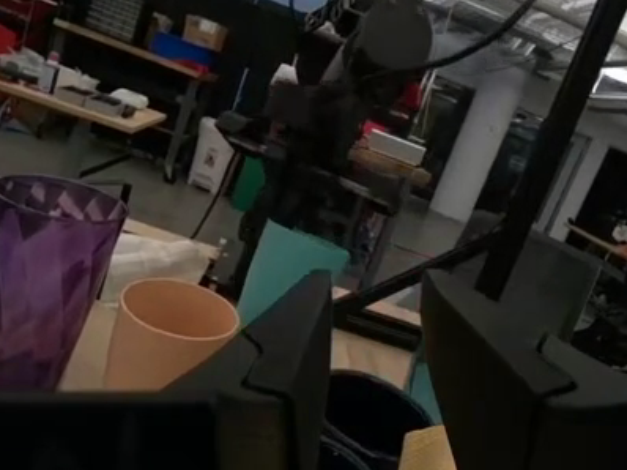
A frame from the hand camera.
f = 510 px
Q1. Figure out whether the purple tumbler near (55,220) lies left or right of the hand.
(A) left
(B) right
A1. (A)

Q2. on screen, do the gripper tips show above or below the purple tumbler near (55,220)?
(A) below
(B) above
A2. (A)

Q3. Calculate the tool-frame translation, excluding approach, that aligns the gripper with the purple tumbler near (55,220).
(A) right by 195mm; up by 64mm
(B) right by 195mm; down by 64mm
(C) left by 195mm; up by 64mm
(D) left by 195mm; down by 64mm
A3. (D)

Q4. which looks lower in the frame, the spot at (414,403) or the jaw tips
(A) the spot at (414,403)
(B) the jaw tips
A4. (A)

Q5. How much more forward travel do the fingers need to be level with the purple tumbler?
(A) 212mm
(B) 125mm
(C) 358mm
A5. (A)

